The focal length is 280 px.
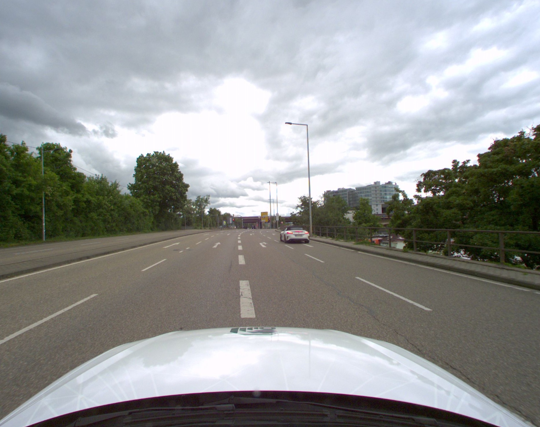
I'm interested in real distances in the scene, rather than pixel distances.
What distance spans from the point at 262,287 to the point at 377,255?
8.42 meters

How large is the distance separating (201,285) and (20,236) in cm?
2219

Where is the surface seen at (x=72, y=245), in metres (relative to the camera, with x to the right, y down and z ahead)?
(-14.53, 2.32, 19.28)

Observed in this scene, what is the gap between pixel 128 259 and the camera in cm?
1174

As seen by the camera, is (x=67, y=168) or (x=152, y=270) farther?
(x=67, y=168)

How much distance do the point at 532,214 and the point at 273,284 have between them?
37.8 ft

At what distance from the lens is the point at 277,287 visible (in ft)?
21.7

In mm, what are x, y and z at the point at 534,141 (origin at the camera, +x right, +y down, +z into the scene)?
(7188, -1919, 8297)

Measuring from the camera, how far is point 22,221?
2195 centimetres

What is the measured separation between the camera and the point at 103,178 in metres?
37.3

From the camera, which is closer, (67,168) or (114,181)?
(67,168)

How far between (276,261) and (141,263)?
530cm

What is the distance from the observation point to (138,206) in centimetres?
4640

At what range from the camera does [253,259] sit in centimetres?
1183

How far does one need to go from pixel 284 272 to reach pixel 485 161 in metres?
10.1

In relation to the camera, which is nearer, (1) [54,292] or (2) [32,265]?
(1) [54,292]

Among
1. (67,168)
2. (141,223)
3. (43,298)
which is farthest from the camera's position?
(141,223)

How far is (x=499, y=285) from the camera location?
22.8 ft

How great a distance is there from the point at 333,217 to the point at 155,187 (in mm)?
36227

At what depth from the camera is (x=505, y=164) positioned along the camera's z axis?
13021mm

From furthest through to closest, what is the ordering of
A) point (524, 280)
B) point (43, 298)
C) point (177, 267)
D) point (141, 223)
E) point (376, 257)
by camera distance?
1. point (141, 223)
2. point (376, 257)
3. point (177, 267)
4. point (524, 280)
5. point (43, 298)

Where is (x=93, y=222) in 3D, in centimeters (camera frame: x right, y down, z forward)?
(-2064, 109, 3087)

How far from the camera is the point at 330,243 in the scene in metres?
20.3
